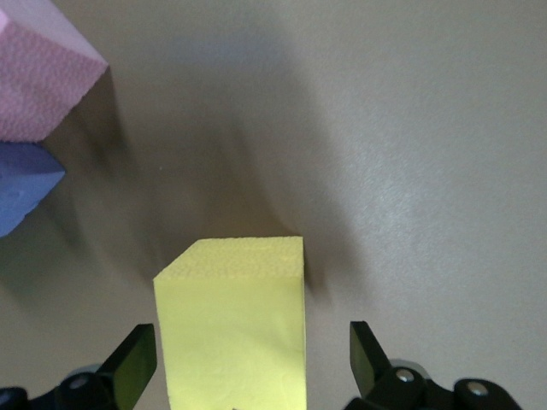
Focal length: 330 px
<question>From the camera's perspective on the wrist, up or down to point at the light blue block at (31, 172)? Answer in a sentence.</question>
<answer>In the wrist camera frame, the gripper points at the light blue block at (31, 172) by going up.</answer>
<question>Determine the left-right offset of the light blue block at (31, 172) from the fingertips. Roughly is fine. Answer in a sentence.</question>
<answer>The lateral move that lines the hand up with the light blue block at (31, 172) is 111 millimeters to the left.</answer>
<question>how much do i slide the jaws over and up or down so they're lined up on the pink block at (49, 66)
Roughly is fine. Answer in a sentence.</question>
<answer>Getting the TCP in line with the pink block at (49, 66) takes 91 millimeters to the left and 124 millimeters up.</answer>
<question>To center the yellow block at (231, 295) on the gripper's axis, what sideways and vertical motion is required? Roughly is fine. Answer in a sentence.</question>
<answer>You point straight at the yellow block at (231, 295) after moving 6 millimeters to the left and 30 millimeters up.</answer>
<question>tcp to the light blue block at (31, 172) along the approach axis, how far
Roughly is fine. Answer in a sentence.</question>
<answer>The approach depth from the fingertips to the light blue block at (31, 172) is about 9 millimeters.</answer>
